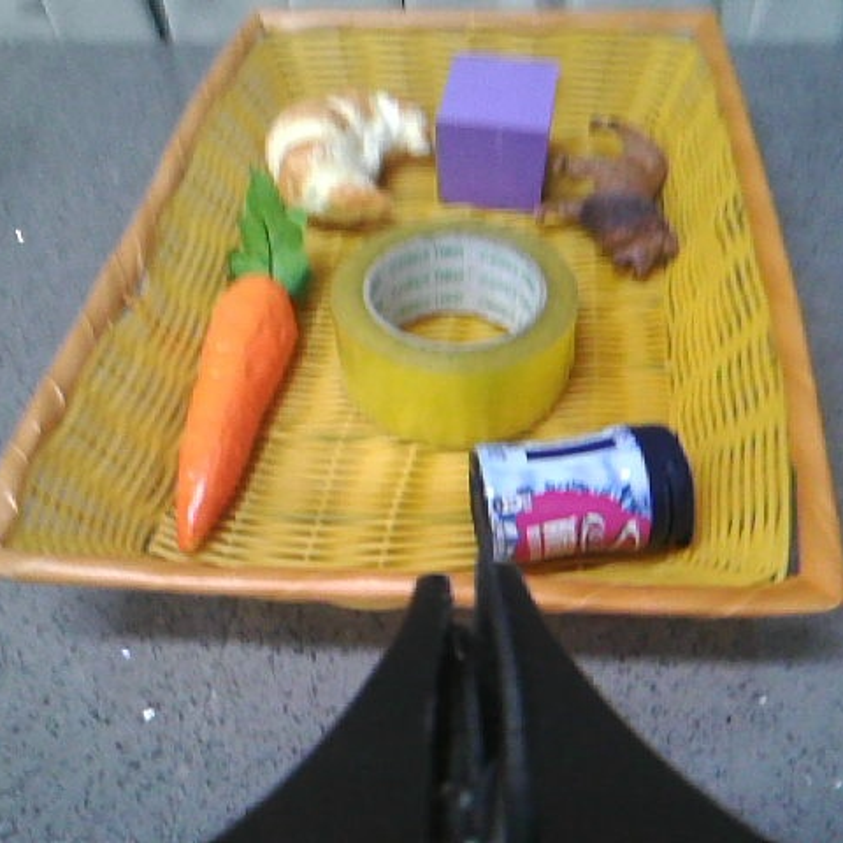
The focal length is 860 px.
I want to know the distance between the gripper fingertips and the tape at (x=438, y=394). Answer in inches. 9.6
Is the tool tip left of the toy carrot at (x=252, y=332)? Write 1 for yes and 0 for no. 0
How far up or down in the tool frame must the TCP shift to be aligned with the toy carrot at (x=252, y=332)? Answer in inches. down by 1.5
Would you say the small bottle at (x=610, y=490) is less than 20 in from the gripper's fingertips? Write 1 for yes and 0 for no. 1
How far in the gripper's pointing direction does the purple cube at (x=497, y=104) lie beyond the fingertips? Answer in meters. 0.388
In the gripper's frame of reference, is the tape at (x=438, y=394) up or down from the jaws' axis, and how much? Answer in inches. down by 2.0
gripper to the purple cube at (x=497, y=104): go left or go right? right
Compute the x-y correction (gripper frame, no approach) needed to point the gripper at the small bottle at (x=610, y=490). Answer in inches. right by 2.0, then down by 2.7
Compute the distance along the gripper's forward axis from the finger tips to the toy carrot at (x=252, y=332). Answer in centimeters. 27.9
